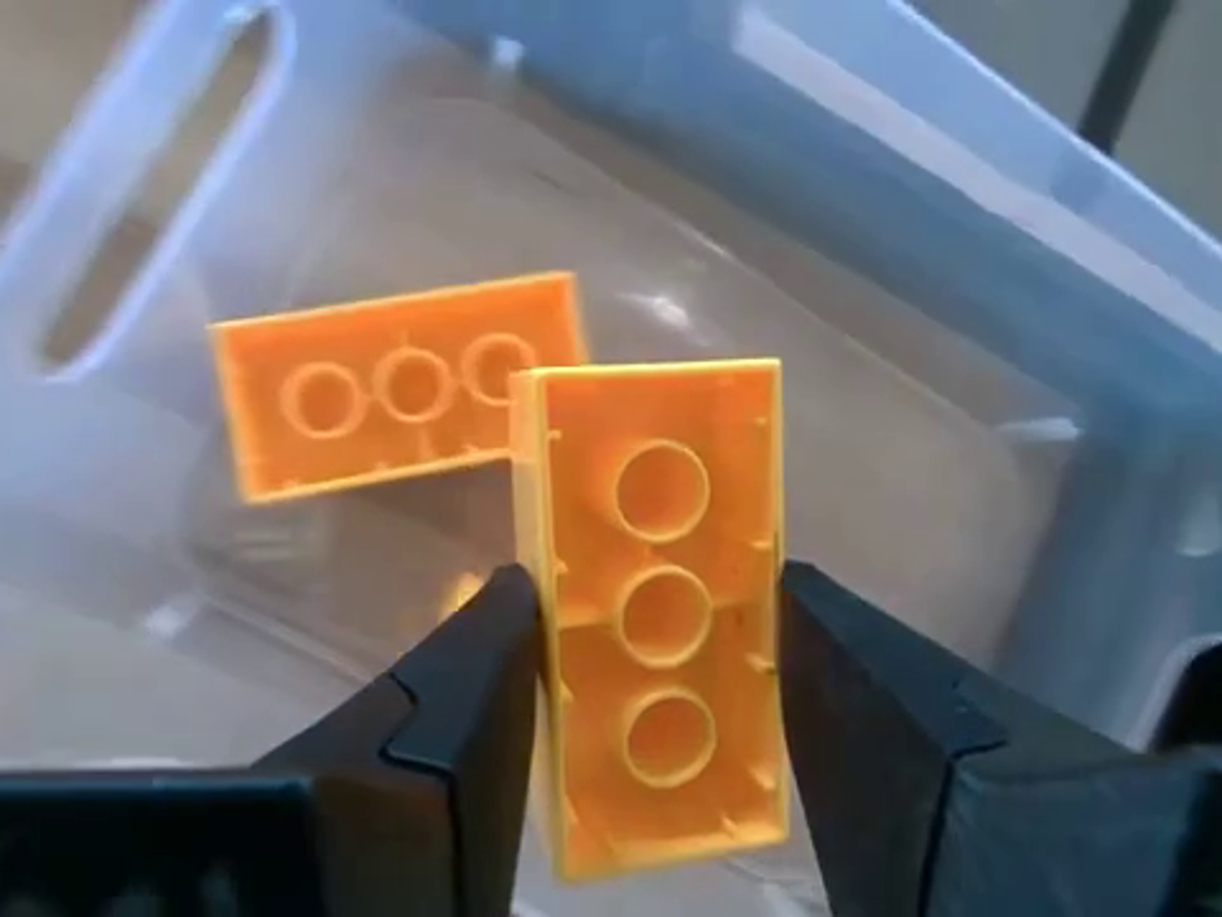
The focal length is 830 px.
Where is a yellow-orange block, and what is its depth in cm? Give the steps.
Pixel: (642, 441)
Edges: (643, 365), (666, 861)
Size in the image = √((666 − 643)² + (861 − 365)²) = 497 px
Real size ≈ 5.9 cm
Depth = focal length × real size ÷ size in the image = 830 × 5.9 ÷ 497 = 9.9 cm
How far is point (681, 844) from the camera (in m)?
0.099
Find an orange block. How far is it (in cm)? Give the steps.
Pixel: (365, 383)
Edges: (228, 414), (583, 360)
Size in the image = √((583 − 228)² + (414 − 360)²) = 359 px
Real size ≈ 6.4 cm
Depth = focal length × real size ÷ size in the image = 830 × 6.4 ÷ 359 = 14.8 cm
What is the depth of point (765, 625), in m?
0.099
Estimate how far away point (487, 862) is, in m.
0.075
